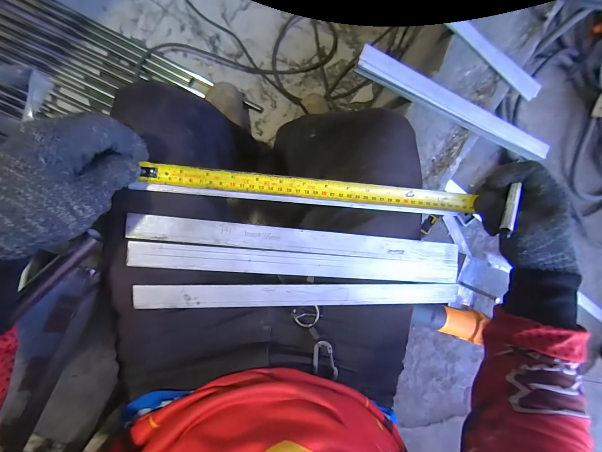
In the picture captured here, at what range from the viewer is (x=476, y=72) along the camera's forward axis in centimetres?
48.9

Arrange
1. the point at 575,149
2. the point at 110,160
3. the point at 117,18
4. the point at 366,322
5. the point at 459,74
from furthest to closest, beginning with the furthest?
the point at 117,18, the point at 575,149, the point at 459,74, the point at 366,322, the point at 110,160

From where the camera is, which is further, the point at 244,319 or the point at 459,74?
the point at 459,74

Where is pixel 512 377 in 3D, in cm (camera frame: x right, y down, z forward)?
(23.6, 16.9, 31.2)

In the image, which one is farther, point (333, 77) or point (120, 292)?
point (333, 77)

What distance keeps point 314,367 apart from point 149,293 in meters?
0.196

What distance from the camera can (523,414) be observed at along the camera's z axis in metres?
0.298

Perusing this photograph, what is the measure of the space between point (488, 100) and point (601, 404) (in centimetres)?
92.5

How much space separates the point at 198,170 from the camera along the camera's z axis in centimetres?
28.5

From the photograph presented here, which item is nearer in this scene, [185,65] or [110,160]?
[110,160]

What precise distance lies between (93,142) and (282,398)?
0.911 feet

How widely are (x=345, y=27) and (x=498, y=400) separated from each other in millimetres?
904

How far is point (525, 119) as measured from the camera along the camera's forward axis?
63.2 centimetres

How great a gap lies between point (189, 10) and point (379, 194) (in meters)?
0.778

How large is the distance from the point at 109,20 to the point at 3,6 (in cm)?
24.0

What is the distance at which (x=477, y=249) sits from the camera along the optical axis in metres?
0.648

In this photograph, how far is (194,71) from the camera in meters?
0.752

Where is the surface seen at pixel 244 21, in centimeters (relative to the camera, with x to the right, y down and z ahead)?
(-15.3, -55.7, 76.0)

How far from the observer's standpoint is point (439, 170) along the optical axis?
50.3 centimetres

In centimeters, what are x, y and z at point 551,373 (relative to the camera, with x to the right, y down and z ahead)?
(26.7, 15.7, 29.6)

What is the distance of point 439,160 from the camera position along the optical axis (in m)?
0.508

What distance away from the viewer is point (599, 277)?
2.380 ft

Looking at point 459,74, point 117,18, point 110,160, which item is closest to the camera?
point 110,160
